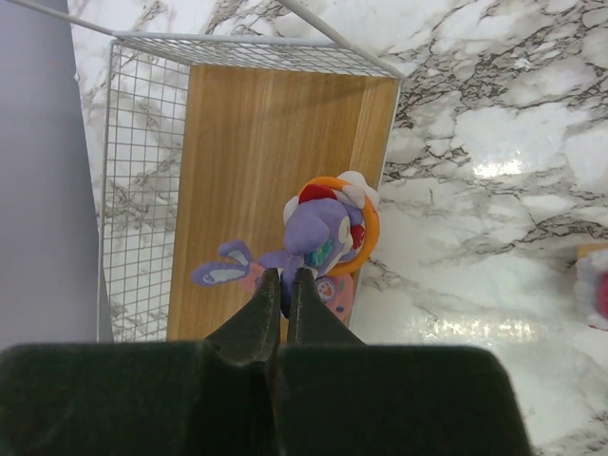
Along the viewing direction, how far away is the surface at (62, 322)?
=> 18.1 in.
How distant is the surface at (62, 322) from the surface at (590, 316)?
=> 20.8 in.
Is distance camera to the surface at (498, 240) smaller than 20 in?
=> Yes.
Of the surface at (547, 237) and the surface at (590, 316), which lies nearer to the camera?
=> The surface at (590, 316).
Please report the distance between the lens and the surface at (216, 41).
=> 8.5 in.
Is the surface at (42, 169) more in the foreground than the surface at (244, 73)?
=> No.
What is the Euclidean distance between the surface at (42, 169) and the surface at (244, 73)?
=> 12.2 in.
